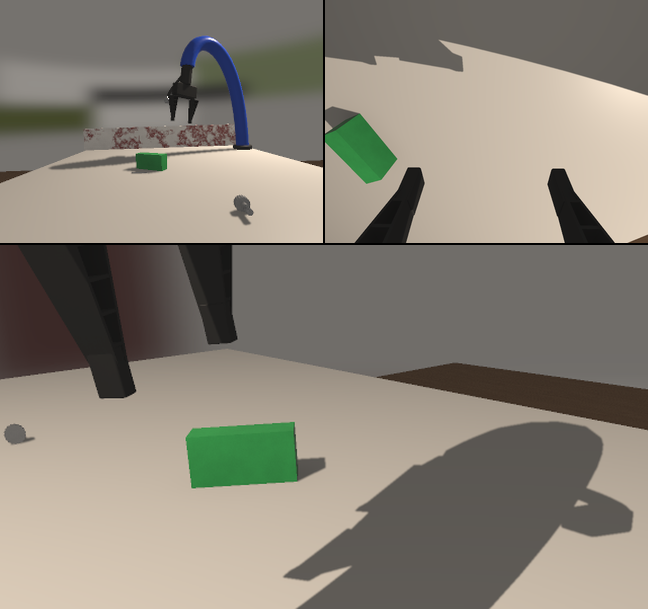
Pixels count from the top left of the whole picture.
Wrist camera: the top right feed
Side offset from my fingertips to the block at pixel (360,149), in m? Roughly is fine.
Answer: 0.19 m to the left or so.
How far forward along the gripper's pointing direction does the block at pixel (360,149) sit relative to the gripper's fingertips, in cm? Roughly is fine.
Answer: About 13 cm along the axis.
